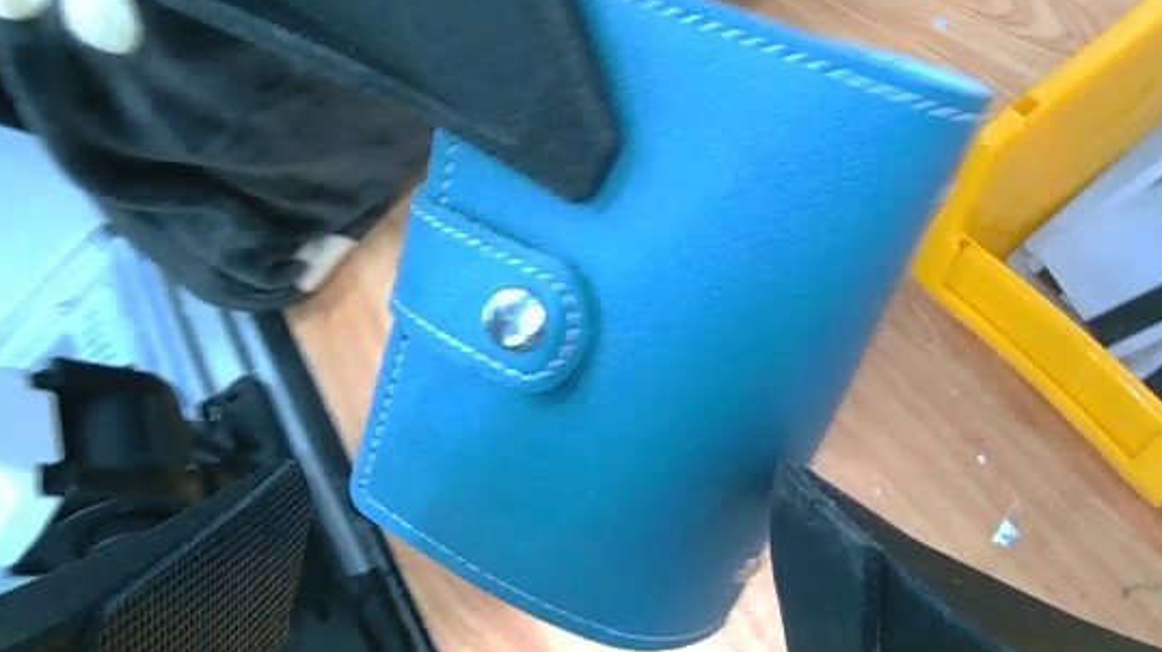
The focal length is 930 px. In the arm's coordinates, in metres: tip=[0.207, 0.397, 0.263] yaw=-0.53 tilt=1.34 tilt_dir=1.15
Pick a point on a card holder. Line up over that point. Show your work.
Card holder: at (638, 327)
Where the gripper would land: (541, 488)
Gap right in the image ≈ 0.022 m
Gap up in the image ≈ 0.018 m
Image right, in the arm's axes = (cos(yaw), sin(yaw)) = (cos(-0.53), sin(-0.53)) = (0.863, -0.506)
Image up, in the arm's axes = (-sin(yaw), cos(yaw)) = (0.506, 0.863)
Move = gap right × image right + gap up × image up = 0.022 × (0.863, -0.506) + 0.018 × (0.506, 0.863) = (0.028, 0.004) m
Target = tip + move = (0.207, 0.397) + (0.028, 0.004) = (0.235, 0.401) m
Length of the move = √(0.028² + 0.004²) = 0.028 m
Lined up before the move (within 0.02 m)? 0.028 ≥ 0.02, so no
